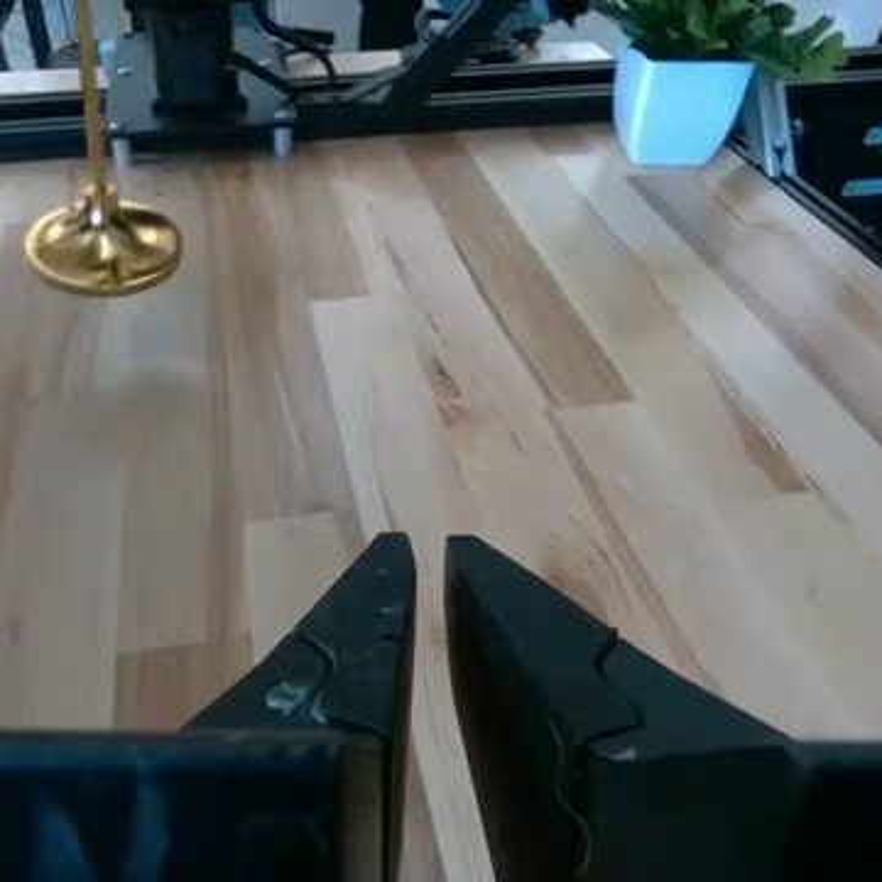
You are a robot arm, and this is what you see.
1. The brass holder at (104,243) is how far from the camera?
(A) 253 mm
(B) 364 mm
B
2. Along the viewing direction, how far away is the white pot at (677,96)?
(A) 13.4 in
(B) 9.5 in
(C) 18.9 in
C
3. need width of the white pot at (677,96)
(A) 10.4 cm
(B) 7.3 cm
B
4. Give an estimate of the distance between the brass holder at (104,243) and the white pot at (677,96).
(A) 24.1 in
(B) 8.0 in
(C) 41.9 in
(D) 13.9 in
D
